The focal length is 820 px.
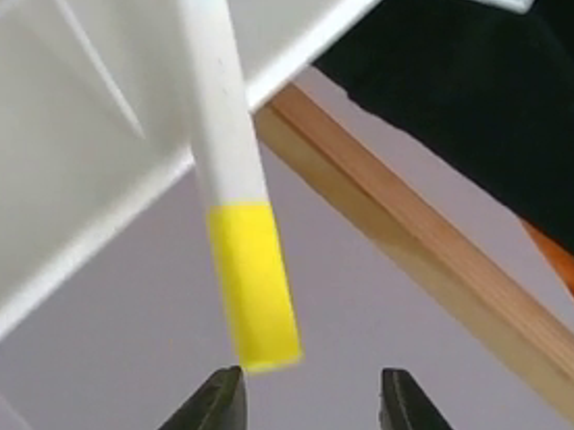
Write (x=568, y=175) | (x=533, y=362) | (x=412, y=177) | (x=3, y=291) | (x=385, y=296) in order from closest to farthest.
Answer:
(x=3, y=291) → (x=568, y=175) → (x=533, y=362) → (x=412, y=177) → (x=385, y=296)

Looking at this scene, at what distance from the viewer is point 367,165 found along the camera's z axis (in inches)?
15.10

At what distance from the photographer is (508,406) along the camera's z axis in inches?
19.48

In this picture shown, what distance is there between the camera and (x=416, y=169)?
1.607 feet

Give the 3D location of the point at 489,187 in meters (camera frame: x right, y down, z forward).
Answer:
(0.055, -0.007, 0.217)

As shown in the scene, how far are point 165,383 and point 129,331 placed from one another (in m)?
0.05

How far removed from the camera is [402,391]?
0.409ft

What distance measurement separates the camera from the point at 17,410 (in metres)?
0.69

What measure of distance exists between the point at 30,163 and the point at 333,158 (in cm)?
21.9

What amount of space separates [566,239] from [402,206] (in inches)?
6.40

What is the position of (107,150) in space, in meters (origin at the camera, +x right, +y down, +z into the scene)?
(-0.035, -0.012, 0.163)

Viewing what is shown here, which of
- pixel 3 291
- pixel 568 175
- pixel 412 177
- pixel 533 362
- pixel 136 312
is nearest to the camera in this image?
pixel 3 291

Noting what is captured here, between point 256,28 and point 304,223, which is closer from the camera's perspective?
point 256,28

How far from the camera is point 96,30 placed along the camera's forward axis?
155 millimetres

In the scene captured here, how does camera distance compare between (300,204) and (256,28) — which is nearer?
(256,28)

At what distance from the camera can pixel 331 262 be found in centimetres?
53.8

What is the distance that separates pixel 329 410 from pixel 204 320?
0.11m

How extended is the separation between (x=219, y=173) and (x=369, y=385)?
420 mm

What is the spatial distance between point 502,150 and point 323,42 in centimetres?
5.8

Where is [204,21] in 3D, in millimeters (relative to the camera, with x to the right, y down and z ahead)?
(-14, -34, 147)

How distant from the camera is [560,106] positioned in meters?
0.18

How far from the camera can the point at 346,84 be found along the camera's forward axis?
0.23m

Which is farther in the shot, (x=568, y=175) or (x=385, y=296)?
(x=385, y=296)
